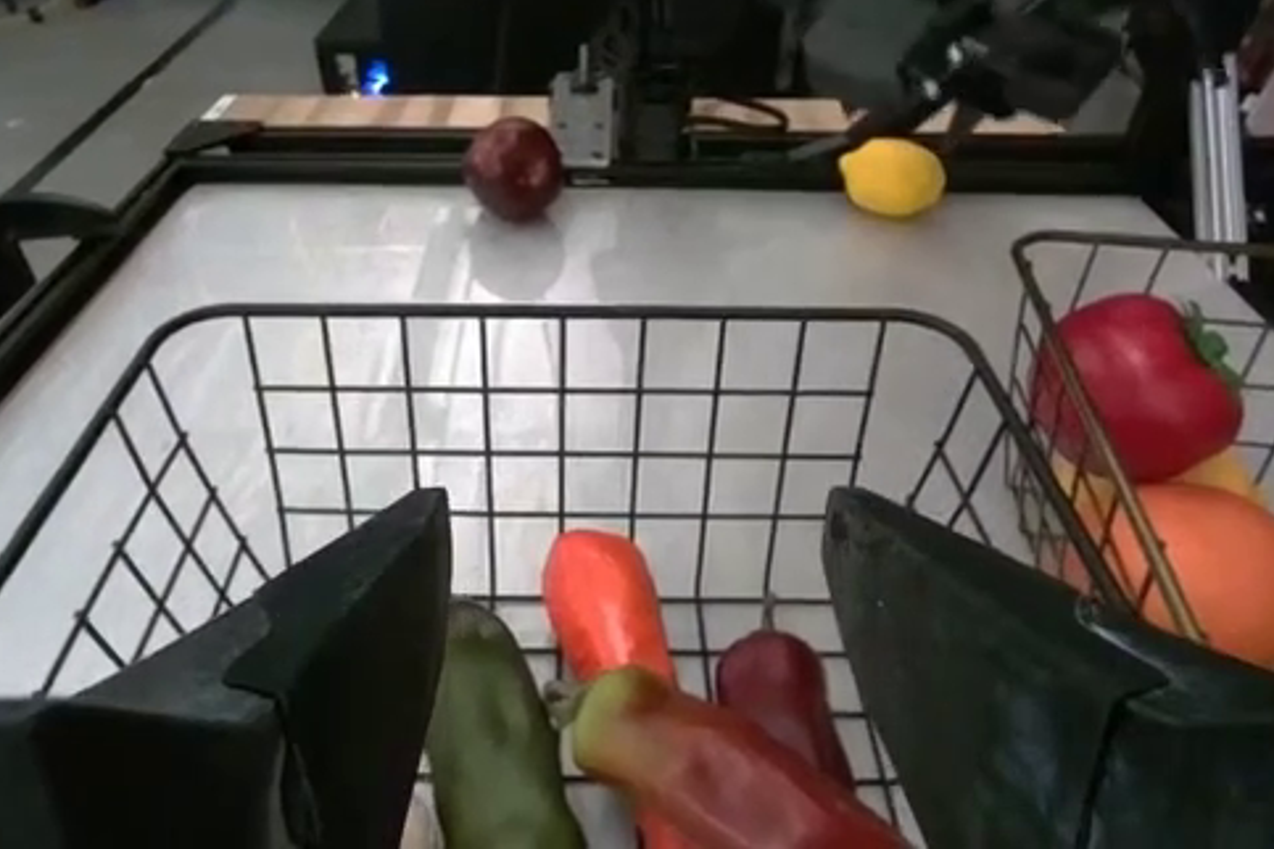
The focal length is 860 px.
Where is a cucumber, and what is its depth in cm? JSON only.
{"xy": [502, 805], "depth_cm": 25.4}
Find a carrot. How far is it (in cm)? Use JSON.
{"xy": [594, 581], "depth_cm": 31.4}
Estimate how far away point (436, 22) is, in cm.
176.0
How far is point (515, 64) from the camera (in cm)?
171.3
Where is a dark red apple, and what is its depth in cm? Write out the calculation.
Location: (513, 162)
Edge pixels: (511, 117), (511, 220)
Size in the image = 220 - 117 = 103 px
True size ≈ 6.9 cm
Distance from the camera = focal length · true size / size in the image = 860 · 6.9 / 103 = 57.6 cm
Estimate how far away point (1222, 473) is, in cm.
32.7
